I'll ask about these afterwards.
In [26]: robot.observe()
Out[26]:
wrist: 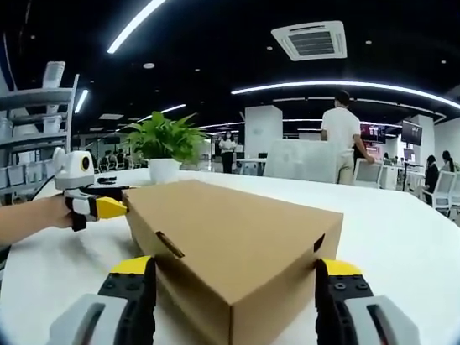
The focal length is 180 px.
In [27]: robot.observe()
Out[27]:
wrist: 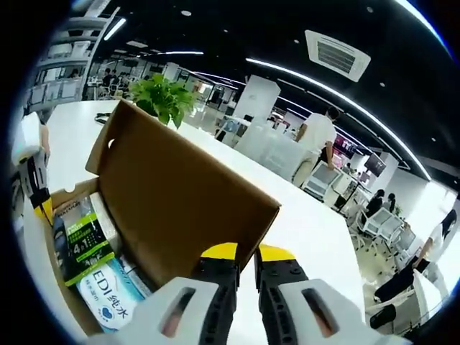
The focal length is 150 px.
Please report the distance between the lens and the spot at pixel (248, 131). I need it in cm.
108.4 centimetres
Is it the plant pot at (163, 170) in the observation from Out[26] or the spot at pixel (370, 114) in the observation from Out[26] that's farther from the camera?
the spot at pixel (370, 114) in the observation from Out[26]
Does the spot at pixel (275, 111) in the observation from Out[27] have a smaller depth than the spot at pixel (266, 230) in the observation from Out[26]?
no
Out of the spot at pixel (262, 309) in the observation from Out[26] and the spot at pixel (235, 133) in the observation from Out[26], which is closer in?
the spot at pixel (262, 309) in the observation from Out[26]
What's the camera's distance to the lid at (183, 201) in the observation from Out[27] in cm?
15.1 centimetres
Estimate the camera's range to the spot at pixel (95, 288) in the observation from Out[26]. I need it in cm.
13.3 centimetres
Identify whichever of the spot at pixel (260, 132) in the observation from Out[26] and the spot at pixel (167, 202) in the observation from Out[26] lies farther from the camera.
the spot at pixel (260, 132) in the observation from Out[26]
